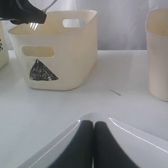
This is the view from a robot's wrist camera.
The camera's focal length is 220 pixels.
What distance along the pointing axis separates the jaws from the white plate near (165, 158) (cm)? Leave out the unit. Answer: 17.5
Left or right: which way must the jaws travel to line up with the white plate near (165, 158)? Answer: right
